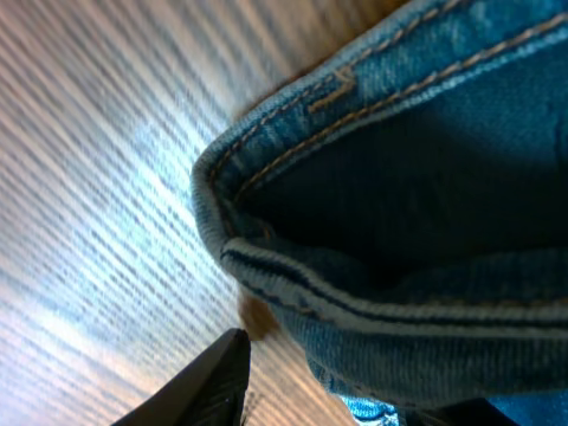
**Question:** Say how the jaws should travel, in their own frame, to arrive at the jeans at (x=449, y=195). Use mm. No need to be exact.
**Answer:** right: 22 mm, up: 46 mm, back: 10 mm

